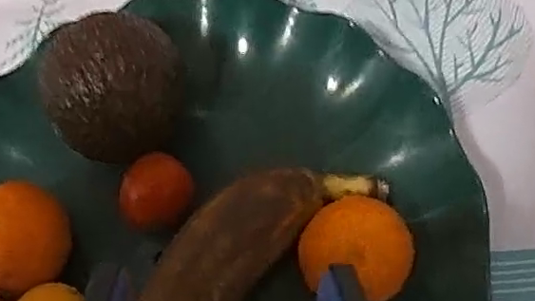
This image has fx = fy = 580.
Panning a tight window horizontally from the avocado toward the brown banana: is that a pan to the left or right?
Right.
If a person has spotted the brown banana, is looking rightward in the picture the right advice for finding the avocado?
No.
